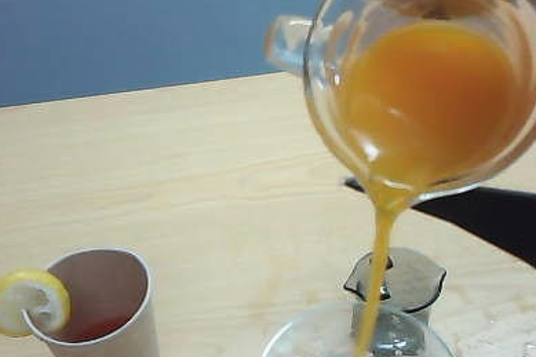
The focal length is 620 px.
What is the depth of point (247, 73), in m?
0.728
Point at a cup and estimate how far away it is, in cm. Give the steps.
Pixel: (105, 346)
Opposite edges: (40, 339), (153, 326)
Span in the image = √((153 - 40)² + (339 - 326)²) = 114 px
Physical span ≈ 6.4 cm
Depth = focal length × physical span / span in the image = 620 × 6.4 / 114 = 34.8 cm
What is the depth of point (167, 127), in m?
0.658
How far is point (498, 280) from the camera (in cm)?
49.0
